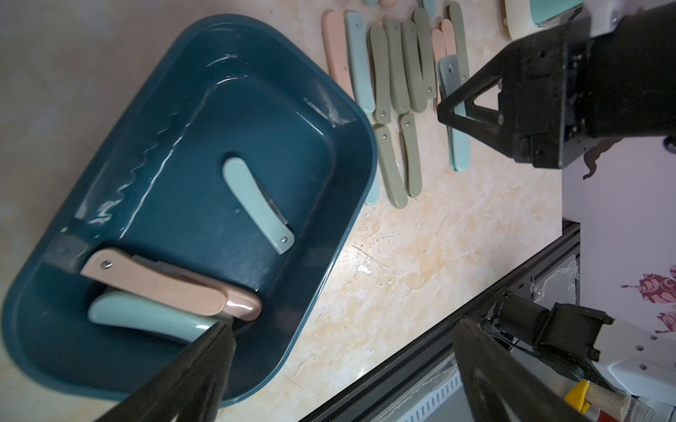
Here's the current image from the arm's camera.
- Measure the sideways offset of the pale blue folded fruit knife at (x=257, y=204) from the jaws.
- left by 7.6 cm
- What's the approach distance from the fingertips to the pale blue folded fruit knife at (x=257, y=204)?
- about 13.3 cm
